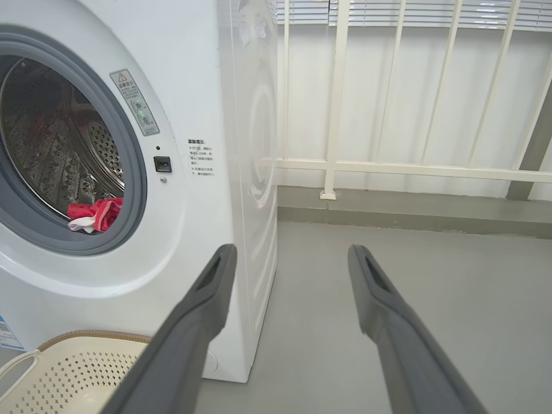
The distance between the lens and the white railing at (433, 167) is 112 centimeters.
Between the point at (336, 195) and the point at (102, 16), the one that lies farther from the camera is the point at (336, 195).
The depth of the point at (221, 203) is 38 centimeters.
